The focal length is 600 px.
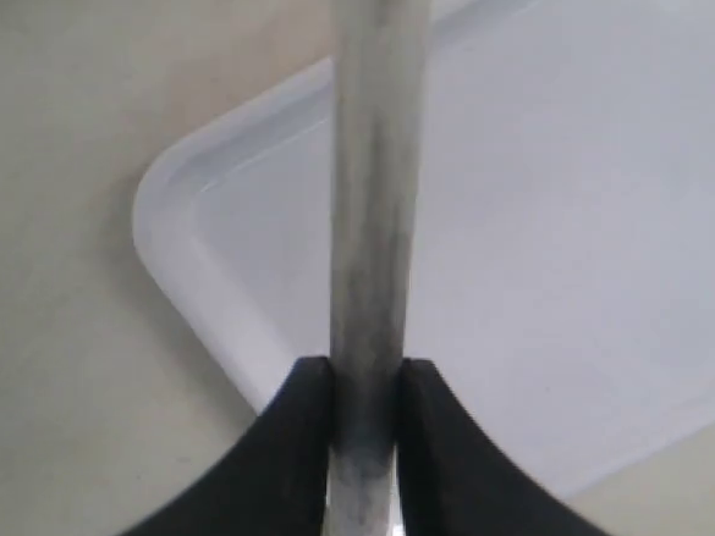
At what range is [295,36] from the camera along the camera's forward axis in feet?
0.576

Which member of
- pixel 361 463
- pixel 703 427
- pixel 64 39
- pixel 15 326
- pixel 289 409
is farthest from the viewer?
pixel 703 427

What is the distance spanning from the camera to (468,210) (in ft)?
0.662

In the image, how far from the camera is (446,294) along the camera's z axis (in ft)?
0.698

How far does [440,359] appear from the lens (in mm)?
223

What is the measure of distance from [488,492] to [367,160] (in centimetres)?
4.8

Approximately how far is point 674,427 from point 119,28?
0.800ft

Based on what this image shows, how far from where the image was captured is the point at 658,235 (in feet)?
0.701

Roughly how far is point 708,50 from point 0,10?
21.2 centimetres

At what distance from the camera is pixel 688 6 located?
0.186 meters

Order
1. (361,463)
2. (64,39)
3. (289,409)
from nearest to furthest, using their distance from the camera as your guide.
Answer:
(289,409)
(361,463)
(64,39)

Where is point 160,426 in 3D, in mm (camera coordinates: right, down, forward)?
(-70, 57, 220)

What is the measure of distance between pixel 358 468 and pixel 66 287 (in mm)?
127

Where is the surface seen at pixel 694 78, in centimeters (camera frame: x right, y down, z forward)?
(11.0, -6.2, 19.5)

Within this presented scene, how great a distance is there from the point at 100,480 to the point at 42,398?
0.128 ft

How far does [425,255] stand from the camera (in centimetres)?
20.6

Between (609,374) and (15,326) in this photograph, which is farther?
(609,374)

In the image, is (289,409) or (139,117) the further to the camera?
(139,117)

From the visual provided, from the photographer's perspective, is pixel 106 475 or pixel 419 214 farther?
pixel 106 475

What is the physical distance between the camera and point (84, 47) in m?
0.170

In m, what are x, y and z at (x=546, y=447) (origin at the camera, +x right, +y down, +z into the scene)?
(0.075, 0.071, 0.243)

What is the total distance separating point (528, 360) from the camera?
0.227 meters

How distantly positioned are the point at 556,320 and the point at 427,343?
0.160 feet
